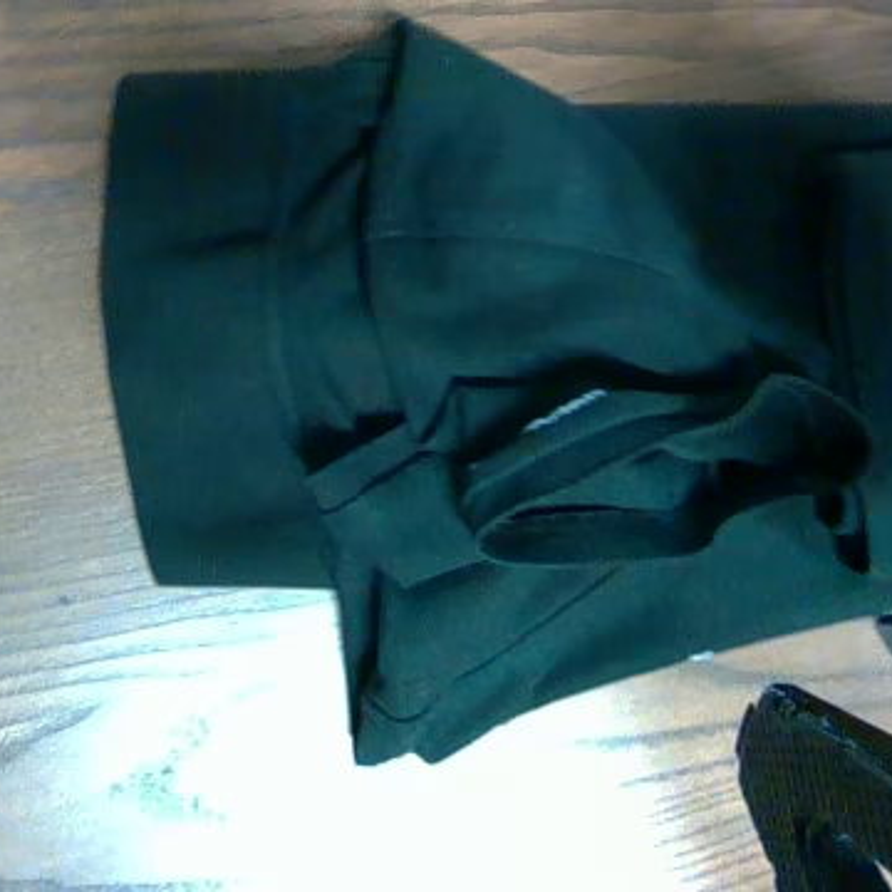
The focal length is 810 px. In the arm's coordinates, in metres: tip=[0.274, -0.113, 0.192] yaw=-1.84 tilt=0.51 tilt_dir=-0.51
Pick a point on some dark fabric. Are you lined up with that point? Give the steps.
Dark fabric: pixel (546, 348)
Spot straight below the gripper: (285, 560)
Offset right in the picture ~ 0.091 m
Offset up in the picture ~ 0.076 m
Picture right, in the arm's axes = (cos(yaw), sin(yaw)) = (cos(-1.84), sin(-1.84)) = (-0.266, -0.964)
Picture up, in the arm's axes = (-sin(yaw), cos(yaw)) = (0.964, -0.266)
Move = offset right * picture right + offset up * picture up = 0.091 * (-0.266, -0.964) + 0.076 * (0.964, -0.266) = (0.049, -0.108) m
New position = tip + move = (0.274, -0.113) + (0.049, -0.108) = (0.323, -0.221) m
Distance to move = sqrt(0.049**2 + (-0.108)**2) = 0.119 m
Lined up (within 0.02 m)? 0.119 >= 0.02, so no
